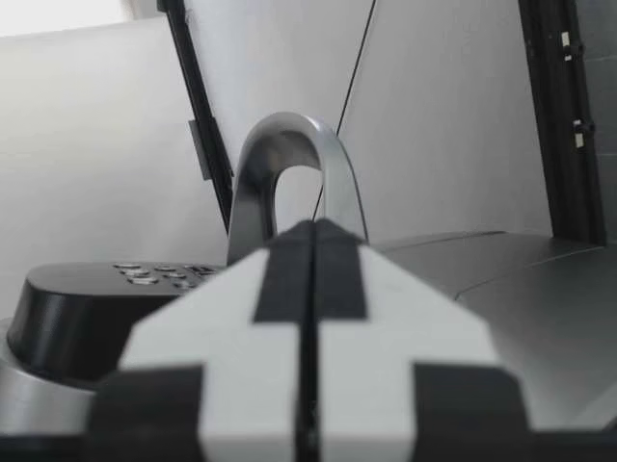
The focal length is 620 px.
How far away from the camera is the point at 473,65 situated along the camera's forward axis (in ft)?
1.21

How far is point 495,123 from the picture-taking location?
37.1 cm

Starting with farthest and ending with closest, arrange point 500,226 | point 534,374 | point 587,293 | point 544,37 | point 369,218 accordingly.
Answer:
1. point 369,218
2. point 500,226
3. point 544,37
4. point 587,293
5. point 534,374

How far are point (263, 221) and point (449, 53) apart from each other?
0.18m

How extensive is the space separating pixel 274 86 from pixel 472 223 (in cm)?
27.7

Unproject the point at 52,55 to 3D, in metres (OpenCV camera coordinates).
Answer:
(-0.313, -0.229, 0.759)

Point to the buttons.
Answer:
[147, 279]

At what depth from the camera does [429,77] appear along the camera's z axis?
407 mm

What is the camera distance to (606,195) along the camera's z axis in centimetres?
31.5

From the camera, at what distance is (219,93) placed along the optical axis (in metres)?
0.73

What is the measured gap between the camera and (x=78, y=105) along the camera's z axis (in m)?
0.78

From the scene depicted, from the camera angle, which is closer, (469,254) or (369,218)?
(469,254)

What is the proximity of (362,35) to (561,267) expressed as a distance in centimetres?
25.9

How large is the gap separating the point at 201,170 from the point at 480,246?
55.2 centimetres

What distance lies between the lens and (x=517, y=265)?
28.0 centimetres

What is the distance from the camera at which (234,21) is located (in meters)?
0.63

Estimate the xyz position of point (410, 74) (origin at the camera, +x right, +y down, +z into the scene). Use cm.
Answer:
(7.2, -11.4, 42.3)

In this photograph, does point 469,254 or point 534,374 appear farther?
point 469,254
